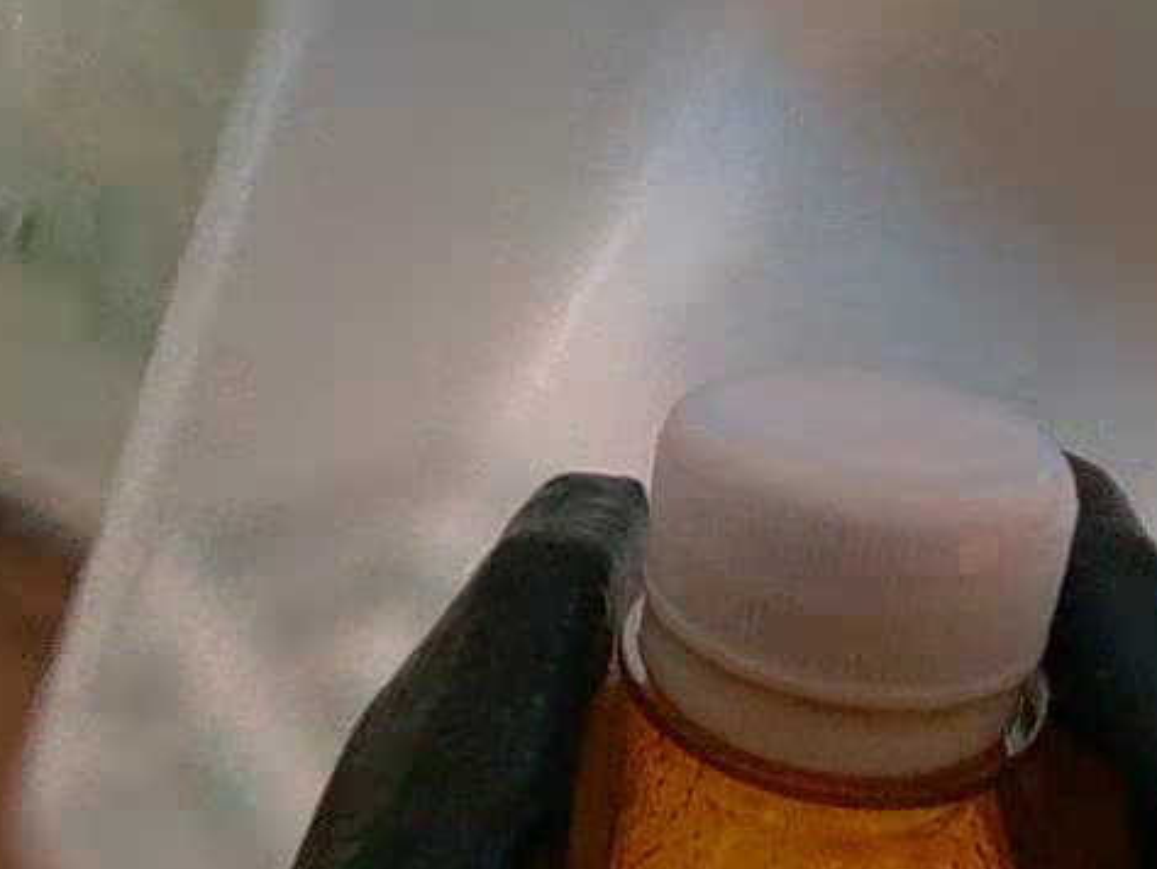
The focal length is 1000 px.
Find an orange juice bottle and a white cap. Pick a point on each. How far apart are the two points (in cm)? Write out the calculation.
Orange juice bottle: pixel (836, 628), depth ≈ 6.1 cm
White cap: pixel (862, 530), depth ≈ 6.0 cm
Offset in the image plane ≈ 0.6 cm
Depth offset = 6.1 - 6.0 = 0.1 cm
Straight-line distance = √(offset in the image plane² + depth offset²) = √(0.6² + 0.1²) = 0.6 cm
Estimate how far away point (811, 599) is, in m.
0.06
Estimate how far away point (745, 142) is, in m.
0.17
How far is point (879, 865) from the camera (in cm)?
6.3
